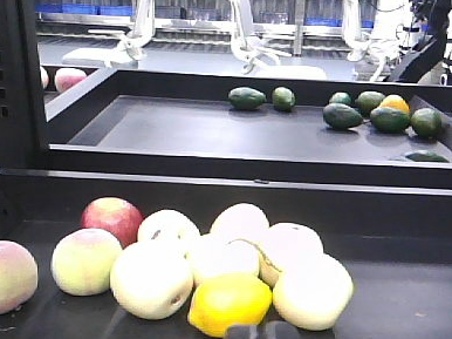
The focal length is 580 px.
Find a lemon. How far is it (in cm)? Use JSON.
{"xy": [234, 298], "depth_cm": 57.6}
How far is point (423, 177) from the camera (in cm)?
92.2
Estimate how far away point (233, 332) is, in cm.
10.9
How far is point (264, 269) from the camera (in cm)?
66.0
